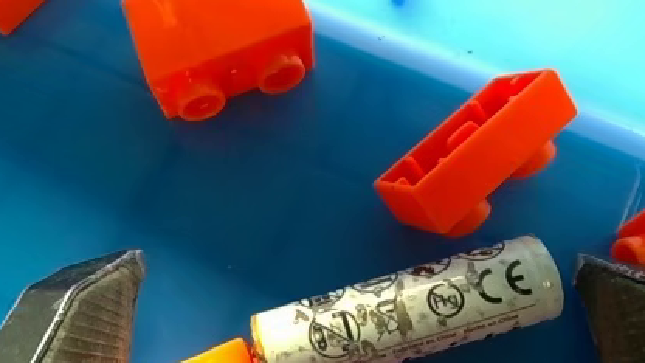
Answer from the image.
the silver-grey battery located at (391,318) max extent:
0.049 m
